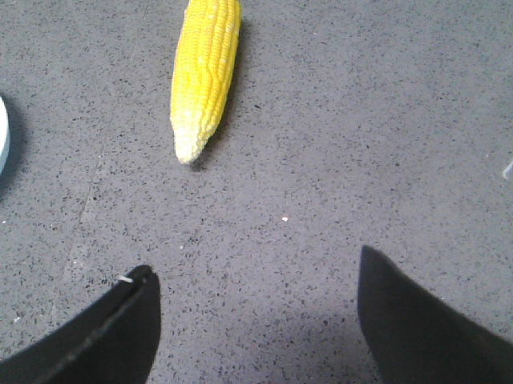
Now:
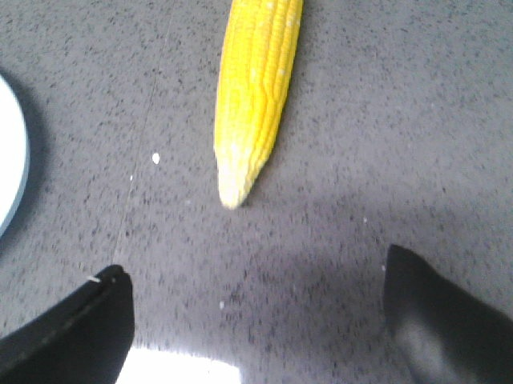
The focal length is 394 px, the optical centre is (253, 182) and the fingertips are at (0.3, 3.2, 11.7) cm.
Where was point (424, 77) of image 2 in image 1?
[343, 72]
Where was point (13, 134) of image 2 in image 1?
out of view
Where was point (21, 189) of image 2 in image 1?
[1, 163]
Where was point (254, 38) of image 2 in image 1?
[200, 38]
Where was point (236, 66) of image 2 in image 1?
[186, 57]
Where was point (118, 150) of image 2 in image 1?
[88, 137]
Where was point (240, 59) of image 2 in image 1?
[189, 51]
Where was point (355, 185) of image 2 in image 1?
[294, 148]
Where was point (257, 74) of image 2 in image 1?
[203, 60]
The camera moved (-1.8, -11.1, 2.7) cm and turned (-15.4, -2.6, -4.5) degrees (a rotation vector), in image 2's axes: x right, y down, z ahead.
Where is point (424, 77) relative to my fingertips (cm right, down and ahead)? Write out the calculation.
In image 1: (343, 72)
Lens distortion: small
Corrected for the turn = (343, 72) rotated by (15.4, 2.6, 4.5) degrees = (388, -47)
Disparity in y = -47 − 77 = -124 px
Pixels from centre = -47 − 182 = -229 px
Depth = (focal length × move down − pixels from centre × move ahead) / disparity = (394 × (-11.1) − (-229) × 2.7) / (-124) = (-4373.4 − (-618.3)) / (-124) = -3755.1 / (-124) = 30.3 cm
Right of the camera ≈ 12.9 cm
Down from the camera ≈ -8.0 cm
Offset = (right, down, depth) − fingertips = (12.9, -8.0, 30.3) − (0.3, 3.2, 11.7) = (12.6, -11.2, 18.6) cm
Is that point where the fingertips would close? no
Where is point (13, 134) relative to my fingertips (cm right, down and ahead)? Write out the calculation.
In image 1: out of view, so can't triangulate
Depth ≈ 27.2 cm
Right of the camera ≈ -16.4 cm
Down from the camera ≈ -3.3 cm
Offset = (right, down, depth) − fingertips = (-16.4, -3.3, 27.2) − (0.3, 3.2, 11.7) = (-16.7, -6.5, 15.5) cm
Is that point where the fingertips would close? no
